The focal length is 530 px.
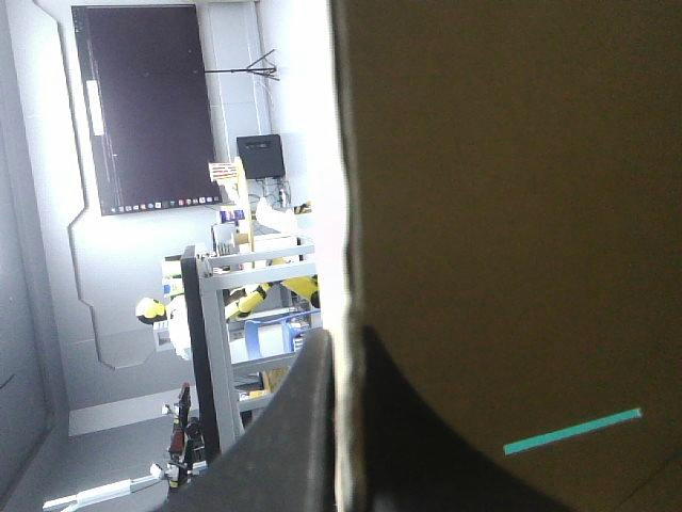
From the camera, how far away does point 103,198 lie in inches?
202.14

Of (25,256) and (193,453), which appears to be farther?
(25,256)

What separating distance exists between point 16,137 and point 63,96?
560 mm

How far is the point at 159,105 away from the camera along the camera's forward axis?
5.14 meters

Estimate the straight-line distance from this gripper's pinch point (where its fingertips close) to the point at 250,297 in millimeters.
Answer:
3417

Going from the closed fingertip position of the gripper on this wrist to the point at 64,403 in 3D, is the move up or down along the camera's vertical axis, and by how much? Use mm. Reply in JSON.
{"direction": "down", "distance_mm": 1666}

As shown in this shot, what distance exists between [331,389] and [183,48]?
555.0 cm

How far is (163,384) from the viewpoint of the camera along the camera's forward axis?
5.46m

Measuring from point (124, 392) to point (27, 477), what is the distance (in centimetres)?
117.9

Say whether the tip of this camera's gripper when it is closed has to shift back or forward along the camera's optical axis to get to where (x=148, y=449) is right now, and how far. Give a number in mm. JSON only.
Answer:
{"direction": "forward", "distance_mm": 4752}

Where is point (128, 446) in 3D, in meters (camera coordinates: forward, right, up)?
(4.955, -1.939, -2.016)

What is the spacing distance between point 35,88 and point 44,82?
0.298 feet

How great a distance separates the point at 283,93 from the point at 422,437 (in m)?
5.19

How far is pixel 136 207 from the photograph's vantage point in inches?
205.10

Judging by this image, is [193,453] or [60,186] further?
[60,186]

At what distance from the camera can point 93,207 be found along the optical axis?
5139mm

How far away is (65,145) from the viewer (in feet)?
16.52

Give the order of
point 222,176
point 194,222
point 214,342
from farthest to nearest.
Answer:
point 194,222, point 222,176, point 214,342

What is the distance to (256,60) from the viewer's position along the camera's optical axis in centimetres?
528.4

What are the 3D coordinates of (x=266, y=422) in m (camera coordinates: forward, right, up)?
(0.080, -0.011, -0.029)

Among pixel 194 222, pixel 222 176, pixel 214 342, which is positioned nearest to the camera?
pixel 214 342

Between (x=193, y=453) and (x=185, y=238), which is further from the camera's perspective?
(x=185, y=238)

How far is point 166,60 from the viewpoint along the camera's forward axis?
512.0 centimetres

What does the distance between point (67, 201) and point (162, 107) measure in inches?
50.19

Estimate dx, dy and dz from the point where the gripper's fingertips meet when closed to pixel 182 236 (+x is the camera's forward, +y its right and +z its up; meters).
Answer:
(5.220, -1.559, -0.032)

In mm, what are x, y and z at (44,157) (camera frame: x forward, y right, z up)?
(5011, -2753, 684)

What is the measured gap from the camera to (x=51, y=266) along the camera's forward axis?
5126 millimetres
